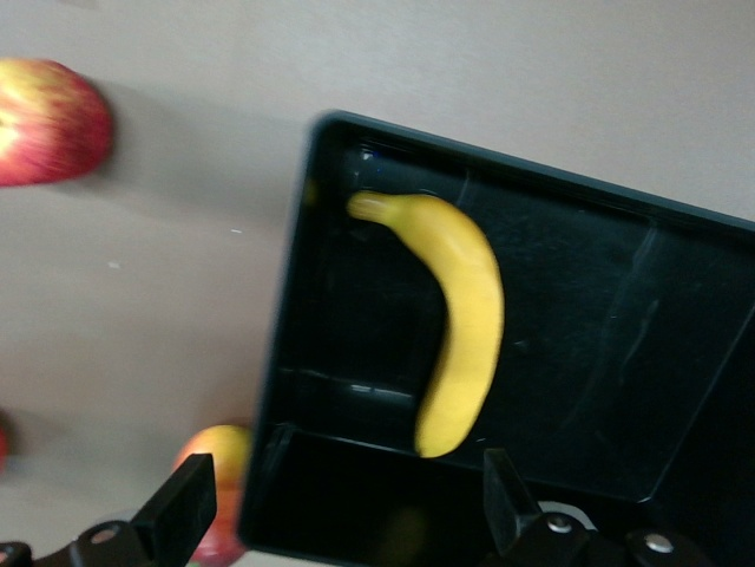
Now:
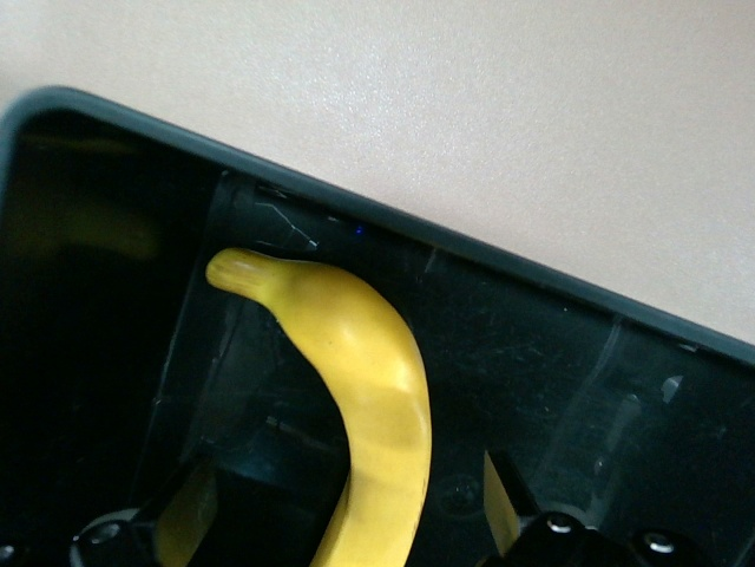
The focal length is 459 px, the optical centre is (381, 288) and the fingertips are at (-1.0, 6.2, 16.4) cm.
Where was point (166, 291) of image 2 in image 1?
[321, 225]
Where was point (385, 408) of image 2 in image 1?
[472, 277]
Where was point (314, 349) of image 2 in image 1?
[425, 248]
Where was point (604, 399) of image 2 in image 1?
[613, 271]
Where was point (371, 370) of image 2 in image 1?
[462, 254]
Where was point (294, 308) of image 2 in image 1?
[411, 221]
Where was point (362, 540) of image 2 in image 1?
[460, 367]
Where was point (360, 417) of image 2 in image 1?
[456, 284]
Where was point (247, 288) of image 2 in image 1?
[377, 216]
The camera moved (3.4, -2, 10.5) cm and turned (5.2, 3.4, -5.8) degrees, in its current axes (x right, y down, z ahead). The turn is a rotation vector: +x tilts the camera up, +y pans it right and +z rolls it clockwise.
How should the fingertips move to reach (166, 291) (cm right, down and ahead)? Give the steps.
In image 1: (321, 225)
Lens distortion: small
Without the rotation = (321, 225) rotated by (-5.2, -3.4, 5.8) degrees = (298, 259)
Parallax in x = 298 − 166 = 132 px
Pixels from centre = 298 − 381 = -83 px
Depth = (focal length × move right − pixels from centre × move ahead) ÷ parallax = (459 × 3.4 − (-83) × 10.5) ÷ 132 = (1560.6 − (-871.5)) ÷ 132 = 2432.1 ÷ 132 = 18.4 cm
Right of the camera = (x − centre x) × depth ÷ focal length = (166 − 381) × 18.4 ÷ 459 = -8.6 cm
Down from the camera = (y − centre y) × depth ÷ focal length = (291 − 288) × 18.4 ÷ 459 = 0.1 cm
Offset = (right, down, depth) − fingertips = (-8.6, 0.1, 18.4) − (-1.0, 6.2, 16.4) = (-7.6, -6.1, 2.0) cm
Between the fingers? no
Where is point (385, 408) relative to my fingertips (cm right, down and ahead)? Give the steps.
In image 1: (472, 277)
Lens distortion: small
Without the rotation = (472, 277) rotated by (-5.2, -3.4, 5.8) degrees = (443, 326)
Parallax in y = 326 − 408 = -82 px
Pixels from centre = 326 − 288 = 38 px
Depth = (focal length × move down − pixels from centre × move ahead) ÷ parallax = (459 × (-2) − 38 × 10.5) ÷ (-82) = (-918 − 399) ÷ (-82) = -1317 ÷ (-82) = 16.1 cm
Right of the camera = (x − centre x) × depth ÷ focal length = (385 − 381) × 16.1 ÷ 459 = 0.1 cm
Down from the camera = (y − centre y) × depth ÷ focal length = (408 − 288) × 16.1 ÷ 459 = 4.2 cm
Offset = (right, down, depth) − fingertips = (0.1, 4.2, 16.1) − (-1.0, 6.2, 16.4) = (1.1, -2.0, -0.3) cm
Between the fingers? no
